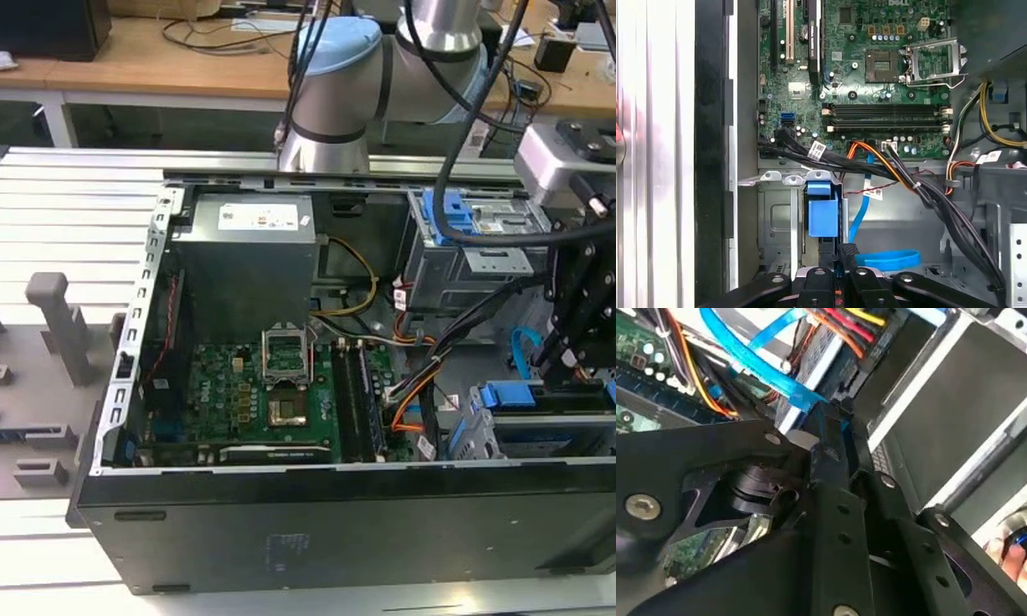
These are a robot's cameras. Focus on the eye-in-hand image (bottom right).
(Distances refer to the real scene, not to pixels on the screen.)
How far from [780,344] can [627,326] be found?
11.7 cm

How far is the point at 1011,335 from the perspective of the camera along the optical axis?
159 millimetres

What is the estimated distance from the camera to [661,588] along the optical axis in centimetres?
6.9

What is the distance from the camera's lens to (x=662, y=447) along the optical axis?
0.277 ft

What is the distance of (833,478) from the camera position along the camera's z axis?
0.351 ft

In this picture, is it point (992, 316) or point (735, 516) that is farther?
point (992, 316)

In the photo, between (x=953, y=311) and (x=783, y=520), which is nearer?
(x=783, y=520)

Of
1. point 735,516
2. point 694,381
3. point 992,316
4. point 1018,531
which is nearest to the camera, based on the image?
point 735,516

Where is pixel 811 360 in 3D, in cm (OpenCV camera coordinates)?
(-0.5, -5.2, 20.0)

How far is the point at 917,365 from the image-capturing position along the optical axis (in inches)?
6.59

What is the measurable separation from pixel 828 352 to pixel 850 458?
0.058 metres

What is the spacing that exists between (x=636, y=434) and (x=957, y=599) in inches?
3.01

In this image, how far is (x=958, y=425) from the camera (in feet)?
0.769

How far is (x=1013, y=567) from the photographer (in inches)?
15.62

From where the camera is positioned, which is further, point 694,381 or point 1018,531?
point 1018,531

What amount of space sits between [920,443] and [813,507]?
0.198 metres

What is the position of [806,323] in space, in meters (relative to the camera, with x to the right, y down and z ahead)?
(-0.010, -0.089, 0.247)

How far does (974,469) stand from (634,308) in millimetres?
207

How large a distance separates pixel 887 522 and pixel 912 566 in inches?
0.80

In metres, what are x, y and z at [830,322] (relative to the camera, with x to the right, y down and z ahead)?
(0.003, -0.055, 0.153)

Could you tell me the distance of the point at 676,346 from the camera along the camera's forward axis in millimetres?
243

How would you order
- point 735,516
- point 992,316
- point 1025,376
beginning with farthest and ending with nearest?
point 1025,376
point 992,316
point 735,516

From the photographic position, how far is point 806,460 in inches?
4.56
